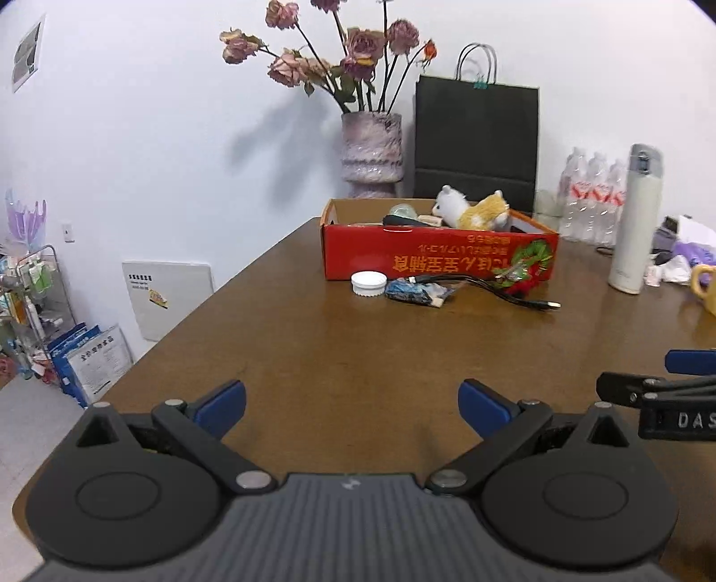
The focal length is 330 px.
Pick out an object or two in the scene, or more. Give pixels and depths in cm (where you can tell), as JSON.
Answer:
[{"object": "red cardboard box", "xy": [439, 258], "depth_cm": 40.1}, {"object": "white cap", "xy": [368, 283], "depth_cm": 37.3}, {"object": "blue packet", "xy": [416, 291], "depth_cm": 35.5}, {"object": "black cable", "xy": [514, 300]}, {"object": "plush alpaca", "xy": [470, 214], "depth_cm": 53.1}]

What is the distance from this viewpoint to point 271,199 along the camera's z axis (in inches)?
31.98

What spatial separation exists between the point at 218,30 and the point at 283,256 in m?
0.709

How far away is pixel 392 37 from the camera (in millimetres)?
450

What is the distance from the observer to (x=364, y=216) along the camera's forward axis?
1.954 ft

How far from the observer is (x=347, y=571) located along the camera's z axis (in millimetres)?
37

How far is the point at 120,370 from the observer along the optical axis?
44.86 inches

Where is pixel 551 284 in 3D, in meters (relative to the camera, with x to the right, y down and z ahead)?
(0.280, -0.021, 0.413)

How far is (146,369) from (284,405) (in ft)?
0.453

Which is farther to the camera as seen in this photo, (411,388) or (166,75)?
(166,75)

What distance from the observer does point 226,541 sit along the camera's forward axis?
0.041 m

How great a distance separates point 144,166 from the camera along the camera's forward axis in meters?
0.833

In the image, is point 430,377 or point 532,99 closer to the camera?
point 430,377

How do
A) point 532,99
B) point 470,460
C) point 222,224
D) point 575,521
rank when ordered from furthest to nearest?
point 222,224
point 532,99
point 470,460
point 575,521

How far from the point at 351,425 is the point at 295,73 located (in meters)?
0.537

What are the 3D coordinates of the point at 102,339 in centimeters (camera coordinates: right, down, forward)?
(-102.4, 16.0, 107.7)

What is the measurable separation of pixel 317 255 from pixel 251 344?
249mm

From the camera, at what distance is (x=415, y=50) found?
584mm
